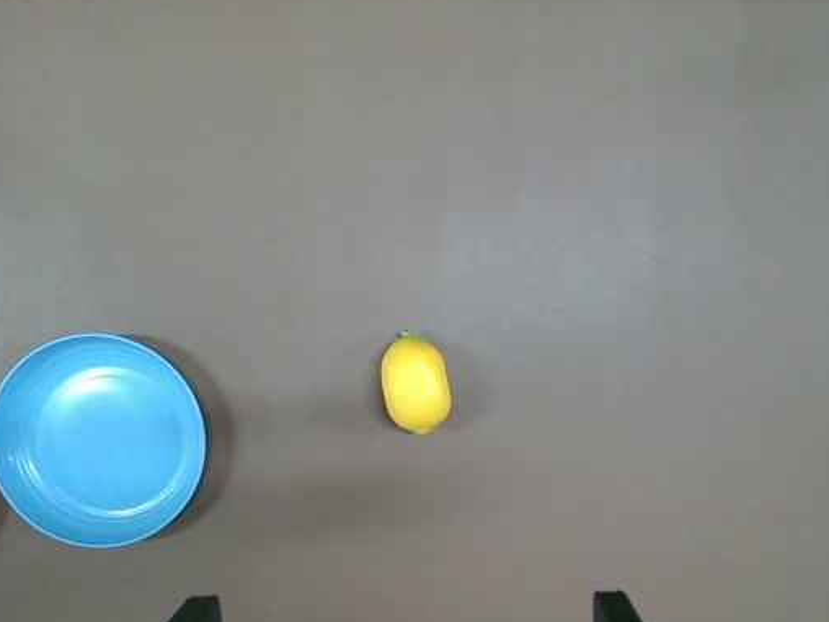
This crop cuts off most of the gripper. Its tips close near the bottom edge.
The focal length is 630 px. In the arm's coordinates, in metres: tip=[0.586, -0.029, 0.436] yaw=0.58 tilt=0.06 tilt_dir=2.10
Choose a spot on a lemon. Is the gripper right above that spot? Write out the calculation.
Lemon: pixel (416, 389)
Where the gripper would land: (433, 415)
Gap right in the image ≈ -0.013 m
Gap up in the image ≈ 0.023 m
Image right, in the arm's axes = (cos(yaw), sin(yaw)) = (cos(0.58), sin(0.58)) = (0.836, 0.548)
Image up, in the arm's axes = (-sin(yaw), cos(yaw)) = (-0.548, 0.836)
Move = gap right · image right + gap up · image up = -0.013 · (0.836, 0.548) + 0.023 · (-0.548, 0.836) = (-0.023, 0.012) m
Goal = tip + move = (0.586, -0.029) + (-0.023, 0.012) = (0.563, -0.017) m
Distance to move = √((-0.023)² + 0.012²) = 0.026 m
Lined up (within 0.02 m)? 0.026 ≥ 0.02, so no
